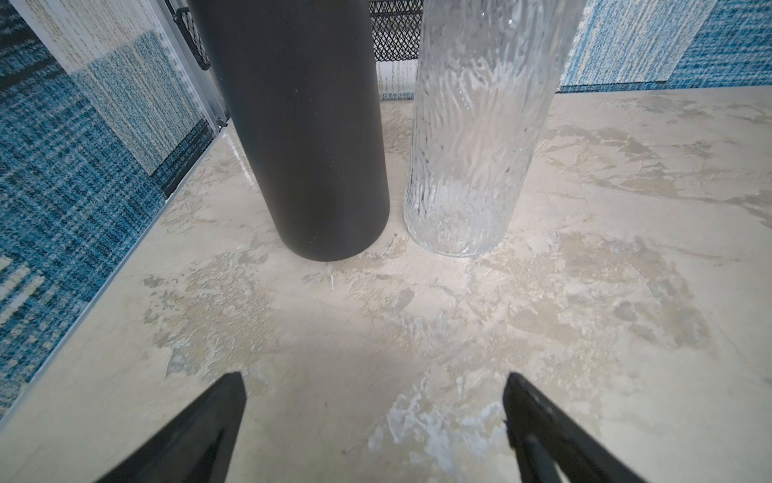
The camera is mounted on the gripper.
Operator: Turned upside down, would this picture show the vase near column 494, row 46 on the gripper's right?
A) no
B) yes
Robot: A
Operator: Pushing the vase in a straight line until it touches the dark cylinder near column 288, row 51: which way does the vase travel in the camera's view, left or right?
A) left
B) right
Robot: A
